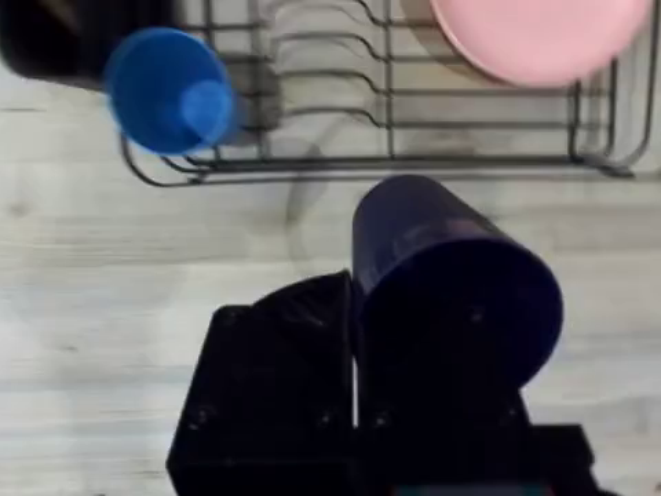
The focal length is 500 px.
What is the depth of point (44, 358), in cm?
45.6
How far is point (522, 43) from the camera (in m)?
0.406
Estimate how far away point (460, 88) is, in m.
0.436
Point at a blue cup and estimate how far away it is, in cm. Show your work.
Location: (168, 84)
Edges: (151, 27), (188, 151)
Span in the image = √((188 - 151)² + (151 - 27)²) = 129 px
Real span ≈ 9.0 cm
Depth = focal length · real span / span in the image = 500 · 9.0 / 129 = 34.9 cm
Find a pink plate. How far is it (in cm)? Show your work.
Location: (539, 42)
Edges: (453, 43), (630, 43)
Span in the image = 630 - 453 = 177 px
Real span ≈ 13.7 cm
Depth = focal length · real span / span in the image = 500 · 13.7 / 177 = 38.7 cm
